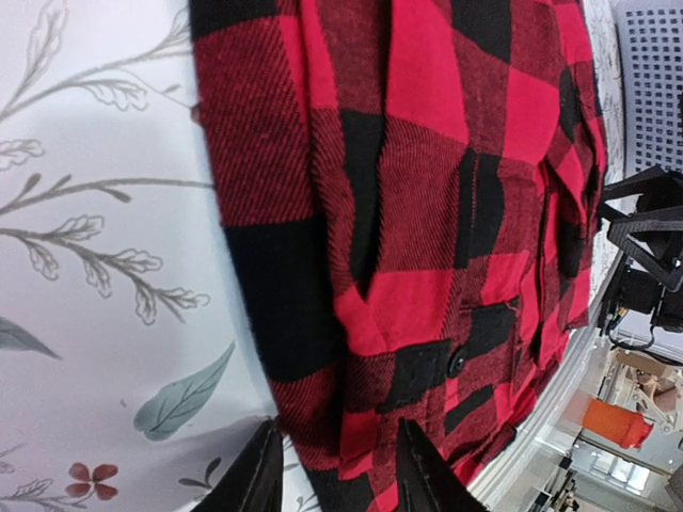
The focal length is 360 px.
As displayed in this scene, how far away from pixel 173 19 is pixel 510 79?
112mm

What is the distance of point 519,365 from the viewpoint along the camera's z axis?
0.579ft

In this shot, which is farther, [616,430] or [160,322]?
[616,430]

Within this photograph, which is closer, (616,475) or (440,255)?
(440,255)

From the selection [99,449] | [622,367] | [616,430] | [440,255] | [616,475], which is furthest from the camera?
[616,475]

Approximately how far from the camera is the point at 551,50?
124 mm

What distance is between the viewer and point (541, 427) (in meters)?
0.311

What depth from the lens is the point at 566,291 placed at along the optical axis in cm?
21.2

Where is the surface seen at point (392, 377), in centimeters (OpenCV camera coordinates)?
(1.5, 3.4, 9.4)

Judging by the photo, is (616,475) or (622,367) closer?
(622,367)

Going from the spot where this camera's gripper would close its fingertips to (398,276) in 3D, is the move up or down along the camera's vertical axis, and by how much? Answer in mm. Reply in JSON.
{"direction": "up", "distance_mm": 45}

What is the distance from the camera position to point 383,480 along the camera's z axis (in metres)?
0.120

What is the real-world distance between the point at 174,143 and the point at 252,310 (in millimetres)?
40

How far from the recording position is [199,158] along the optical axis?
6.8cm

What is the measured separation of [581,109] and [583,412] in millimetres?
710

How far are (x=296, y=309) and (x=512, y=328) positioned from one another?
11.3 cm

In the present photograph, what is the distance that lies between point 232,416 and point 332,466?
0.038 m

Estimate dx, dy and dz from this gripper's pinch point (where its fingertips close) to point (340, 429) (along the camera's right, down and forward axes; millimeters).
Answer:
(0, 0, 4)

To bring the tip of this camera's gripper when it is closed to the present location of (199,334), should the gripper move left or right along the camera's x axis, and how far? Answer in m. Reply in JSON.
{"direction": "left", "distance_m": 0.031}

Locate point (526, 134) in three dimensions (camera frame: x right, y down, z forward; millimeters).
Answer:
(74, -46, 125)

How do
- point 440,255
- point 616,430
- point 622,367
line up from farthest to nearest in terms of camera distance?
point 622,367 > point 616,430 > point 440,255

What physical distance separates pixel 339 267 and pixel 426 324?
0.037 m

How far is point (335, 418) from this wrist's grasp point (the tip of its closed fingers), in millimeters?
5

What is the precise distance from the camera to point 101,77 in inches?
2.05

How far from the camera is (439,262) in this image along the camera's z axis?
0.321 feet

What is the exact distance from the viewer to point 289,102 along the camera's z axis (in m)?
0.064

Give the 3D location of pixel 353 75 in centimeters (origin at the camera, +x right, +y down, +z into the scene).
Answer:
(0.3, -3.8, 7.2)
